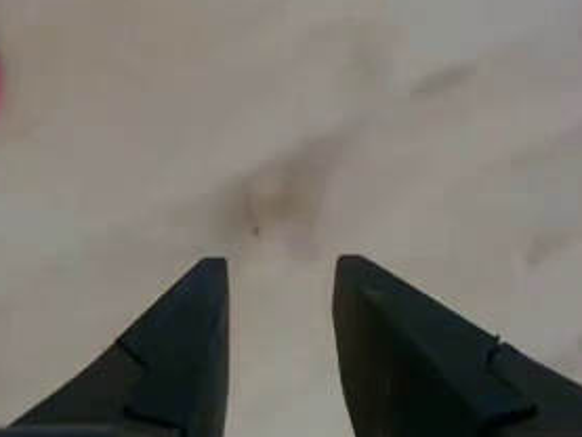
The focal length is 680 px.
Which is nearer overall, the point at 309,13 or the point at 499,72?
the point at 309,13

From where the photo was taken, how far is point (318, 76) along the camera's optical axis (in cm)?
24.8

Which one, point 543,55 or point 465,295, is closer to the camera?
point 543,55

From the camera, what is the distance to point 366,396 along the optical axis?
0.300 ft

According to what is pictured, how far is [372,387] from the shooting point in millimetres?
87

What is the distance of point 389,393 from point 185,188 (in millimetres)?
179

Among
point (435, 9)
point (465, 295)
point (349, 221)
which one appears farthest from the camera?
point (465, 295)

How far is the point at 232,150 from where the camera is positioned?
24.9cm

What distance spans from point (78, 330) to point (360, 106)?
5.41 inches

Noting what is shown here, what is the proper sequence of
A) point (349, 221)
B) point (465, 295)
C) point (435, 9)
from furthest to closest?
1. point (465, 295)
2. point (349, 221)
3. point (435, 9)

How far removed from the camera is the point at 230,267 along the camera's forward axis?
0.266 meters

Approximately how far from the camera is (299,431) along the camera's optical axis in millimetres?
301

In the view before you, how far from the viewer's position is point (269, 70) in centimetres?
24.2

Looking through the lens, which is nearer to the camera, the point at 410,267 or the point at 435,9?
the point at 435,9

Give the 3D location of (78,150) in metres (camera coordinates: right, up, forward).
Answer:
(-0.076, 0.024, 0.234)

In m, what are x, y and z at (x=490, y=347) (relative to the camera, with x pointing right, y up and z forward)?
(0.021, -0.014, 0.076)

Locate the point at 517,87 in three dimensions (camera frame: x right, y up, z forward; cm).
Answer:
(8.6, 5.1, 27.0)

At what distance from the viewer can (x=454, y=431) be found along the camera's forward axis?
2.54 inches

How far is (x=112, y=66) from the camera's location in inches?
8.94

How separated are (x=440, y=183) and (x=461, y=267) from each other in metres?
0.039

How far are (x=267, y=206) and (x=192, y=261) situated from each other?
3.6 cm

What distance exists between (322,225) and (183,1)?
0.330ft

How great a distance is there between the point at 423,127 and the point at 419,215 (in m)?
0.036
